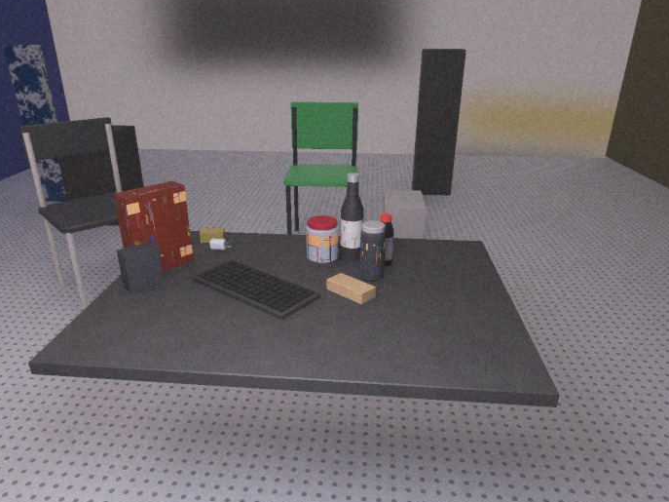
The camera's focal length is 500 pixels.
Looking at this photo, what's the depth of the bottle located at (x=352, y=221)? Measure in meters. 1.30
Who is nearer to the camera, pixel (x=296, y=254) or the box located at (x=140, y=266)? box located at (x=140, y=266)
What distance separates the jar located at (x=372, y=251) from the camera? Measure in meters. 1.21
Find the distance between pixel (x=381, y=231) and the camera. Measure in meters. 1.19
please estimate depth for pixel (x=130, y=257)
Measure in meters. 1.15
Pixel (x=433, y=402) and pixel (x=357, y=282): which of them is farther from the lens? pixel (x=433, y=402)
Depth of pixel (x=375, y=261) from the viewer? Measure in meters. 1.22
